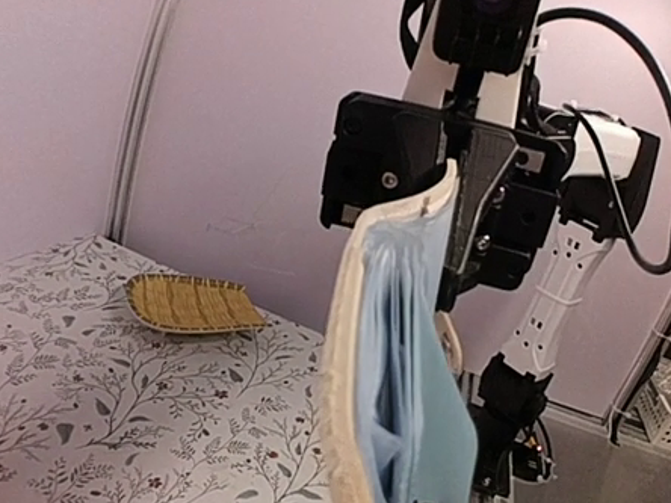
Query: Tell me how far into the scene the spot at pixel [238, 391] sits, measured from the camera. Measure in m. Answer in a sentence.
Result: The estimated depth of the spot at pixel [238, 391] from the camera is 0.639 metres.
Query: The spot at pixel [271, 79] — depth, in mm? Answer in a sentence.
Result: The depth of the spot at pixel [271, 79] is 852 millimetres.
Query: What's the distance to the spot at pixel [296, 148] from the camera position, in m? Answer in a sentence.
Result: The camera sees the spot at pixel [296, 148] at a depth of 0.867 metres.
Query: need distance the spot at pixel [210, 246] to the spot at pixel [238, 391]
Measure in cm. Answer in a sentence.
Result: Measured point to point, the spot at pixel [210, 246] and the spot at pixel [238, 391] are 38.7 centimetres apart.
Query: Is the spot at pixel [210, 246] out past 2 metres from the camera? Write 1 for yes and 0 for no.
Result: 0
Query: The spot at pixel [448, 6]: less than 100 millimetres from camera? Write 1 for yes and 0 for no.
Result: 0
